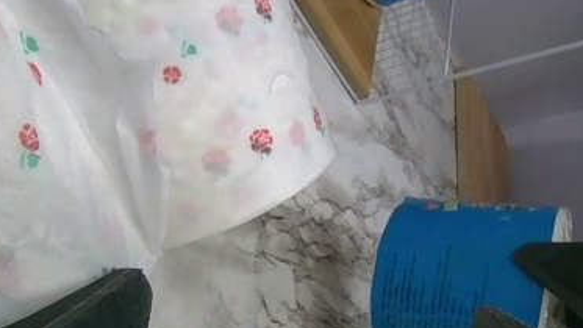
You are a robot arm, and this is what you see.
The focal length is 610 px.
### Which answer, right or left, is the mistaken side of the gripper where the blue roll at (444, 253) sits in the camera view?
left

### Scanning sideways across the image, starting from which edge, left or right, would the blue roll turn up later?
left

